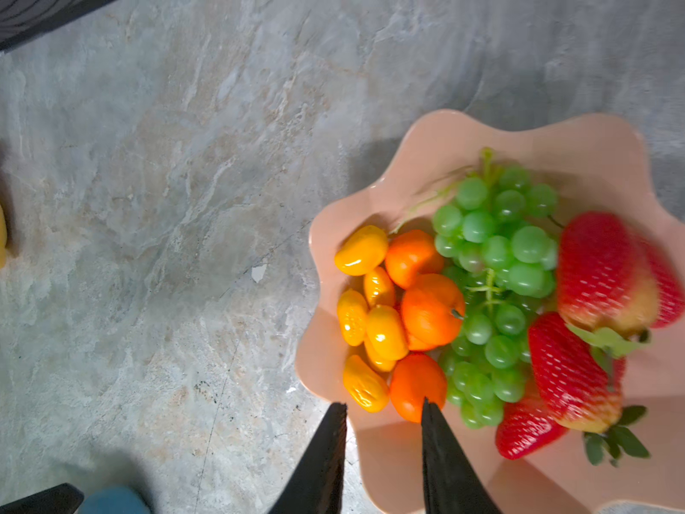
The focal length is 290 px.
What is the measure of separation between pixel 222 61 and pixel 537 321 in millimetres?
356

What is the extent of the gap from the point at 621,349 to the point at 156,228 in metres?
0.42

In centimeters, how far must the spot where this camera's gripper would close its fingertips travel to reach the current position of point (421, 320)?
9.0

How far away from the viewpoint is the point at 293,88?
0.28 metres

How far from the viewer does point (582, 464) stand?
0.15 m

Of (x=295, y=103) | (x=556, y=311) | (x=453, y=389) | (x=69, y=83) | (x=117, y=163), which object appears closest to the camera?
(x=556, y=311)

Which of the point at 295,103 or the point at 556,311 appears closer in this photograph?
the point at 556,311

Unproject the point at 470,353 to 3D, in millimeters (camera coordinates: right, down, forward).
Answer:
(89, 62, 192)

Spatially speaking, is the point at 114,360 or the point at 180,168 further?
the point at 114,360

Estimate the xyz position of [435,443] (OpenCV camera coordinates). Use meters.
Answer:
(0.025, 0.045, 0.073)

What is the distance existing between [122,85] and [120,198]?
0.394 feet

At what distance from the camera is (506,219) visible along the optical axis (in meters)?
0.16

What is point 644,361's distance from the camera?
0.15m

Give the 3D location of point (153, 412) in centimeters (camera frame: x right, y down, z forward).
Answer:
(-21.5, 16.7, 36.2)

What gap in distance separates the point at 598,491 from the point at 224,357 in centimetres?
31.8

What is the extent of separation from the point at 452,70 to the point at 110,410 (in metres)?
0.51

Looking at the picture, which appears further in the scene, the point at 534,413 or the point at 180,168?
the point at 180,168

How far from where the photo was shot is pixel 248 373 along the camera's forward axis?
1.018 ft

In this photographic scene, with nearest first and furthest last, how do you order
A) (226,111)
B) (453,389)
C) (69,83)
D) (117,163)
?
(453,389)
(226,111)
(117,163)
(69,83)

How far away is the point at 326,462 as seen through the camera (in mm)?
71

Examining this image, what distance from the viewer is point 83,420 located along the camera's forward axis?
16.07 inches

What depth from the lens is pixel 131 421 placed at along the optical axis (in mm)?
376

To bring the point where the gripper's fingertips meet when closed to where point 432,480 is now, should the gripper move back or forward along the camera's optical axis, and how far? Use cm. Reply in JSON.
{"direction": "back", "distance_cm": 2.1}

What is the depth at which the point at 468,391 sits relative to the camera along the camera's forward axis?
0.18 metres

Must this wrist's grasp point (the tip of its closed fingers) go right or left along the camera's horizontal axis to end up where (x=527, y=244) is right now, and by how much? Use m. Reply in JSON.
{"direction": "right", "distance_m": 0.085}

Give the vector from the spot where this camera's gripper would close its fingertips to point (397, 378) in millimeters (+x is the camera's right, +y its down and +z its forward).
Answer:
(29, 32, 111)

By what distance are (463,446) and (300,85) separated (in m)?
0.32
